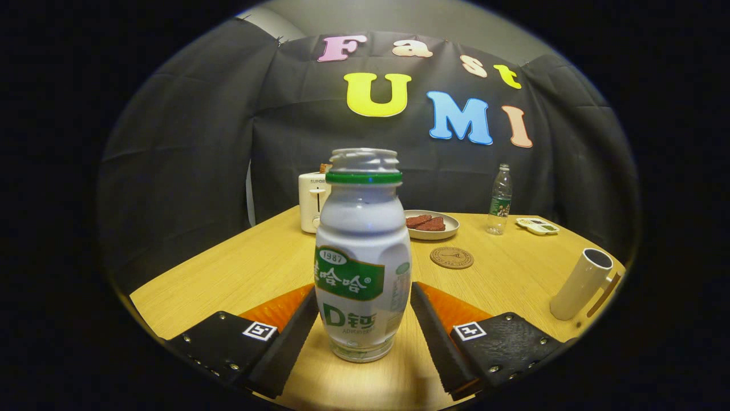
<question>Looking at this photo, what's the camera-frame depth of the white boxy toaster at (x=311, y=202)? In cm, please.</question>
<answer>39.0 cm.</answer>
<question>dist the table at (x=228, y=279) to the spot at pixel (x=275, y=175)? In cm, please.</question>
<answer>66.1 cm.</answer>
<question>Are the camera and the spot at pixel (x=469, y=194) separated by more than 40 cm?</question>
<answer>Yes.</answer>
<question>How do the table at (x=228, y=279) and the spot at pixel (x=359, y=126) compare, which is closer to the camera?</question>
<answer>The table at (x=228, y=279).</answer>
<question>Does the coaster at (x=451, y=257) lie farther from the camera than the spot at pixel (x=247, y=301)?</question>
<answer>Yes.</answer>
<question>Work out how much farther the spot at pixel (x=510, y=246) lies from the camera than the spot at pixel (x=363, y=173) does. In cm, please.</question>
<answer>26.0 cm.</answer>
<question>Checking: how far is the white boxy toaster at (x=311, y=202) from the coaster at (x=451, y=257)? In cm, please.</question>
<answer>31.0 cm.</answer>
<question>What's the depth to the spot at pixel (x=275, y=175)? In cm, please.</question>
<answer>74.4 cm.</answer>
